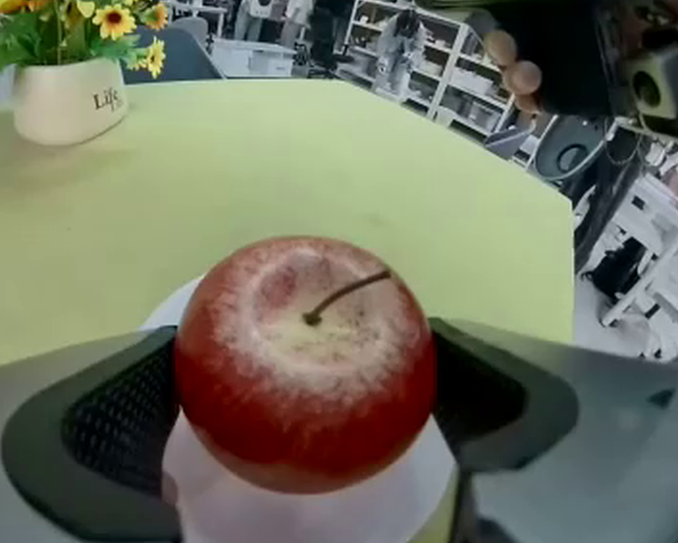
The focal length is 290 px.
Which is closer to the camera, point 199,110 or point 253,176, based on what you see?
point 253,176

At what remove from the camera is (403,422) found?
0.088 meters

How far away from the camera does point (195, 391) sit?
81 mm

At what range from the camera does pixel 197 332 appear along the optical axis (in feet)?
0.274

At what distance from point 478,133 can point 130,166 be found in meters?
4.392

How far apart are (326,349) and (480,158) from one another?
537mm

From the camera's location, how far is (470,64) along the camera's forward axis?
10.705ft

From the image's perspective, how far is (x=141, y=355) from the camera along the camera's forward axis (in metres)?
0.080

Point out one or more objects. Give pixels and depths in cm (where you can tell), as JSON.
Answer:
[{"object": "red apple", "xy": [305, 359], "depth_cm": 8.1}, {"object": "small white plate", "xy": [311, 538]}]

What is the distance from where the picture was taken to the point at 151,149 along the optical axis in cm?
22.6

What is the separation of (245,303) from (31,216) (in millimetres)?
193

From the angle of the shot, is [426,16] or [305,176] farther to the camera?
[426,16]

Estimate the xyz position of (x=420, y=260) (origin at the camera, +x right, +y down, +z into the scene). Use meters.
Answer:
(0.067, -0.007, 0.241)

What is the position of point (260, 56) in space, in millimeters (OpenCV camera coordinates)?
(-858, -2437, 2646)

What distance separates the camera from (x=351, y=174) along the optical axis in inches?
12.08

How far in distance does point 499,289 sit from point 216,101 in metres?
0.422

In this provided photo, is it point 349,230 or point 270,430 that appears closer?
point 270,430

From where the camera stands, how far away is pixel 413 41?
3119 mm
